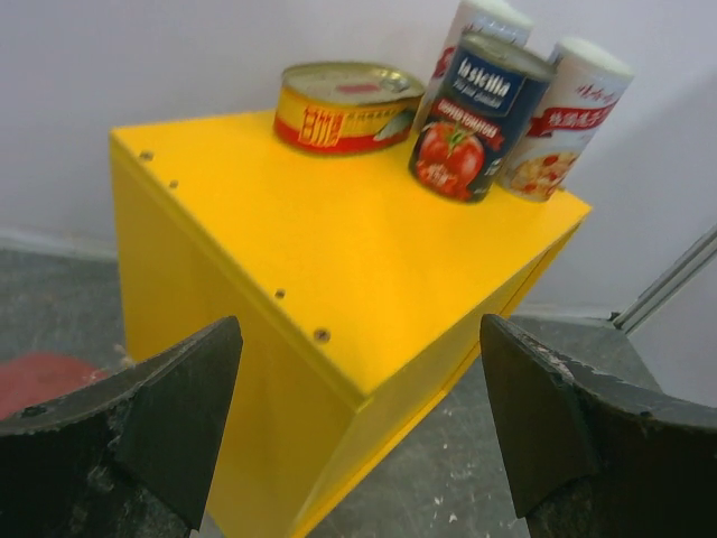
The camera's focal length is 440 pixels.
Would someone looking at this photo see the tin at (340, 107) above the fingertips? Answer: Yes.
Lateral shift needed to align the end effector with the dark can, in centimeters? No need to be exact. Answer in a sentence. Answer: Compared with the fingertips, the dark can sits off to the side by 9 centimetres right.
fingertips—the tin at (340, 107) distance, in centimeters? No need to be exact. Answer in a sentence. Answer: The tin at (340, 107) is located 21 centimetres from the end effector's fingertips.
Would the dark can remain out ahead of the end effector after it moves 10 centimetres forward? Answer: Yes
